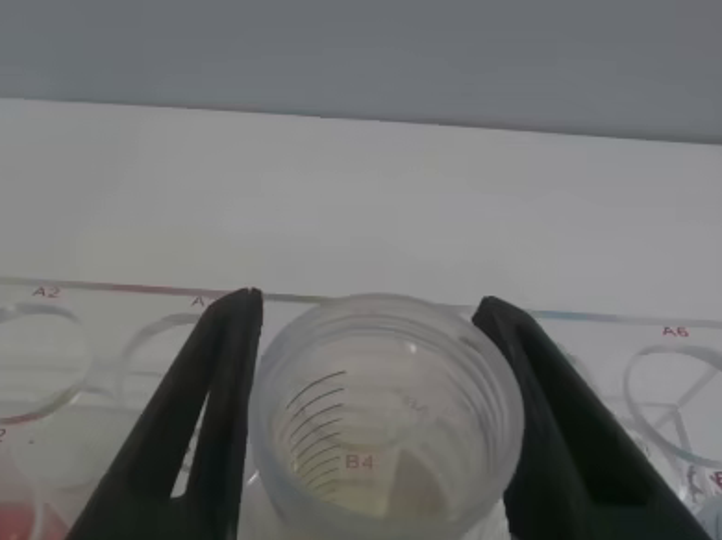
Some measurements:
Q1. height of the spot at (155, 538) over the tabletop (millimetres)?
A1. around 100 millimeters

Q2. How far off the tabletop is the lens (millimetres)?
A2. around 182 millimeters

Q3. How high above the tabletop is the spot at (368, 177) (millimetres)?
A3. around 0 millimeters

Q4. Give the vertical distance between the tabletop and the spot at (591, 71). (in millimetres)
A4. around 33 millimeters

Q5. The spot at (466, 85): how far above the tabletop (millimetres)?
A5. around 22 millimeters

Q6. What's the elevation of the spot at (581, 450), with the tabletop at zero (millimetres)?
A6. around 97 millimeters

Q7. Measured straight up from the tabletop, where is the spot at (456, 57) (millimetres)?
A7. around 35 millimeters

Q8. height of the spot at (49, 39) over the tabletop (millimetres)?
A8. around 34 millimeters

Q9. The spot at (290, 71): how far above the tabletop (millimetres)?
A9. around 24 millimeters

